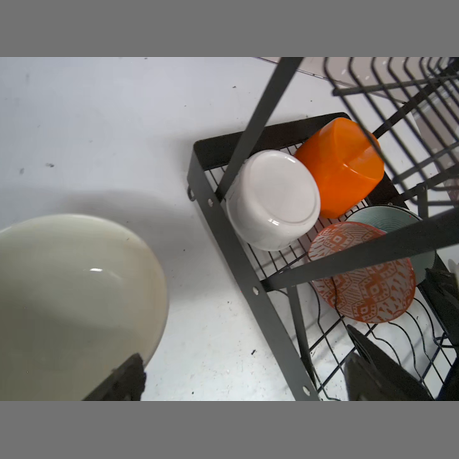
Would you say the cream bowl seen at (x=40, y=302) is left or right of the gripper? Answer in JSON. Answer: {"value": "left"}
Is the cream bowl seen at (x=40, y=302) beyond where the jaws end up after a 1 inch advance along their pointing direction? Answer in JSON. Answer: {"value": true}
